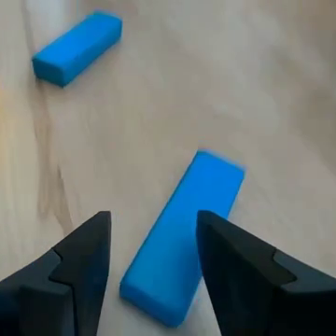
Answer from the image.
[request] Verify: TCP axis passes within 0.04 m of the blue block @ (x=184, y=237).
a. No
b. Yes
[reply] b
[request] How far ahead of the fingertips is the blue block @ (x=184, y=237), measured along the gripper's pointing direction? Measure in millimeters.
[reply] 8 mm
